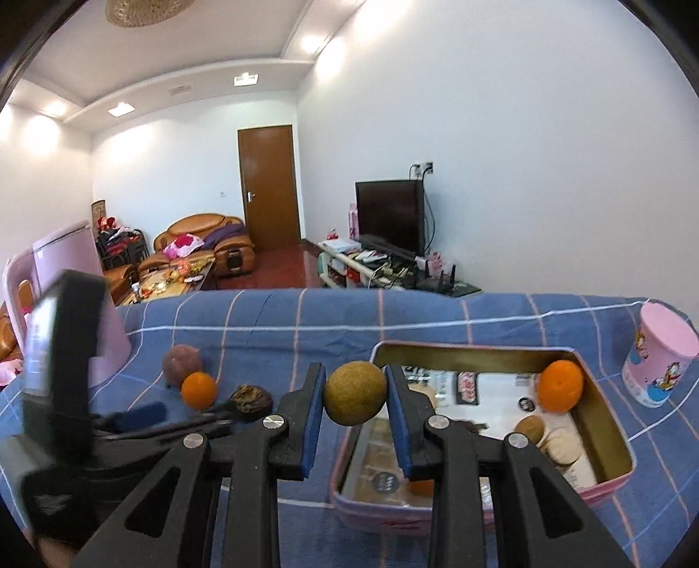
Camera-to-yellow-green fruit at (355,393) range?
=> 10.2 centimetres
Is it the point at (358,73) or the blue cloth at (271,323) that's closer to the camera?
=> the blue cloth at (271,323)
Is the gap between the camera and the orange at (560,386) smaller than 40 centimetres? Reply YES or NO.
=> YES
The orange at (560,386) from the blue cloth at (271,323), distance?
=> 29.7 centimetres
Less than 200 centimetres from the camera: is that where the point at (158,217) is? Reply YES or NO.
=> NO
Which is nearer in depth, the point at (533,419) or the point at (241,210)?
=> the point at (533,419)
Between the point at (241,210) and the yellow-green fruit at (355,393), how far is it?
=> 435.9 centimetres
